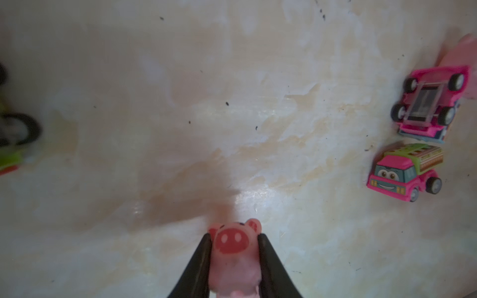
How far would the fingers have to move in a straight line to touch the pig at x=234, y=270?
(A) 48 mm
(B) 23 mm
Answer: B
